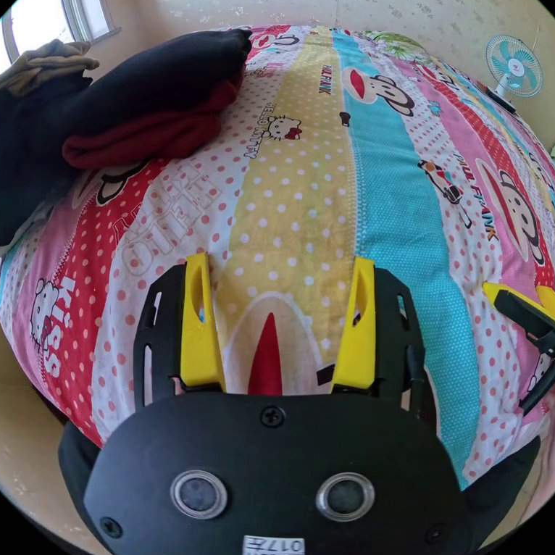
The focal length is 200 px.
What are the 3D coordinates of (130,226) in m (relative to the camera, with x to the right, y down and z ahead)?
(-0.150, -0.048, 0.171)

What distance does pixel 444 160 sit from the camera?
21.6 cm

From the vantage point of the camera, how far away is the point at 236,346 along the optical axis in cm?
14.0

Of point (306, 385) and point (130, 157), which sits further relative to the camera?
point (130, 157)

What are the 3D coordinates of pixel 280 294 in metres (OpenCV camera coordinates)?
(0.002, 0.013, 0.153)

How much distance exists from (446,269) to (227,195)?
0.233m

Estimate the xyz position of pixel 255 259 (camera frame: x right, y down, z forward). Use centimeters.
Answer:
(-1.8, -1.4, 16.1)

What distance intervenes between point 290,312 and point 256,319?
1.01 inches

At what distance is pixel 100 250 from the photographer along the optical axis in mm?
161

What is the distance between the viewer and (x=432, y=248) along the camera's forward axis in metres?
0.171

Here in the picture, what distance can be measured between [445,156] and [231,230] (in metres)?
0.346

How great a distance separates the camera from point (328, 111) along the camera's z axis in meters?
0.234

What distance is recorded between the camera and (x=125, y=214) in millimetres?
177

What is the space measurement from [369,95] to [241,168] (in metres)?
0.319

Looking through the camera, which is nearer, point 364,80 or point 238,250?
point 238,250

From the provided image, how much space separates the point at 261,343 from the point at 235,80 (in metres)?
0.300

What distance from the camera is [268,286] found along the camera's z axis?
15.4 cm

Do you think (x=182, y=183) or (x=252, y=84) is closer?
(x=182, y=183)

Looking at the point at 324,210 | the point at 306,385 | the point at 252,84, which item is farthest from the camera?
the point at 252,84

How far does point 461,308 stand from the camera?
144 millimetres

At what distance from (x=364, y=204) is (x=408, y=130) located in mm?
216

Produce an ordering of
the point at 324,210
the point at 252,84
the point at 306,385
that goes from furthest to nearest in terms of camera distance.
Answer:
1. the point at 252,84
2. the point at 324,210
3. the point at 306,385

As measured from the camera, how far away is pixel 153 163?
20.2cm
